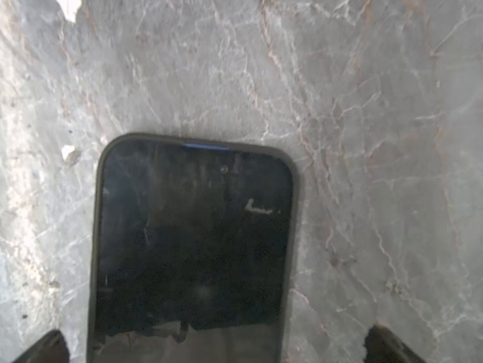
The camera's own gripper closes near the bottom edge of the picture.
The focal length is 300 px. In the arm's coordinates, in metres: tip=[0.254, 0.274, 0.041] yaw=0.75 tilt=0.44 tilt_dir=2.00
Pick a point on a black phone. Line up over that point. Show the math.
Black phone: pixel (193, 207)
Spot straight below the gripper: (203, 313)
Gap right in the image ≈ -0.003 m
Gap up in the image ≈ 0.039 m
Image right, in the arm's axes = (cos(yaw), sin(yaw)) = (cos(0.75), sin(0.75)) = (0.732, 0.682)
Image up, in the arm's axes = (-sin(yaw), cos(yaw)) = (-0.682, 0.732)
Move = gap right × image right + gap up × image up = -0.003 × (0.732, 0.682) + 0.039 × (-0.682, 0.732) = (-0.029, 0.027) m
Goal = tip + move = (0.254, 0.274) + (-0.029, 0.027) = (0.225, 0.301) m
Length of the move = √((-0.029)² + 0.027²) = 0.040 m
Lined up to begin with (within 0.02 m)? 0.040 ≥ 0.02, so no
